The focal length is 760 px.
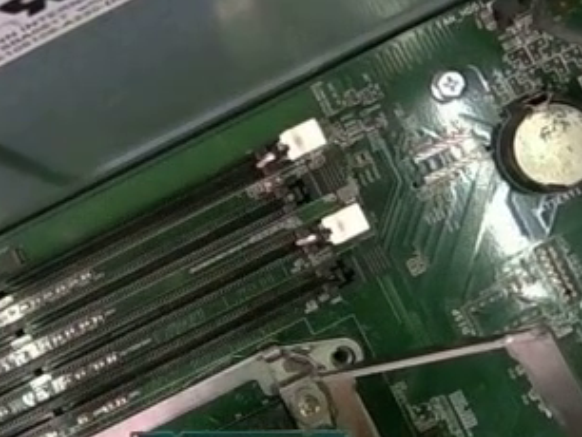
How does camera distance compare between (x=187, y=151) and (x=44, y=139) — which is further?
(x=187, y=151)

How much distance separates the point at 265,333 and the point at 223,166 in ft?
0.135

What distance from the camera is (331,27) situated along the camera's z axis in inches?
6.01

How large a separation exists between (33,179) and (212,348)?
61 mm

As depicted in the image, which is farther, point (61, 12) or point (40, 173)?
point (40, 173)

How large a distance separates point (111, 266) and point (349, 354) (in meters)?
0.060

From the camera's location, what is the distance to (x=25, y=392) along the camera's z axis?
0.570ft

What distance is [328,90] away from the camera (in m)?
0.185

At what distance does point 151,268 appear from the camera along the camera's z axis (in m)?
0.177

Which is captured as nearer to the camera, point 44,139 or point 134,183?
point 44,139

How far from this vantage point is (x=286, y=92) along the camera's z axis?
0.599 ft

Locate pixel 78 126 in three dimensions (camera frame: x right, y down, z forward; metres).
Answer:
(-0.035, -0.015, 0.122)

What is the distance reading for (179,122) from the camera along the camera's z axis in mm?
168

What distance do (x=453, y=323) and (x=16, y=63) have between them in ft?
0.436

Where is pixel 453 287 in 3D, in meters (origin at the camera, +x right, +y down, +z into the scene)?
(0.038, 0.016, 0.186)

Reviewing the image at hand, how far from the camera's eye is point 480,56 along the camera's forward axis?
189 mm

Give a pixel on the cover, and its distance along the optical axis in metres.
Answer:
(579,398), 0.189 metres

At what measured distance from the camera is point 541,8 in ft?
0.564
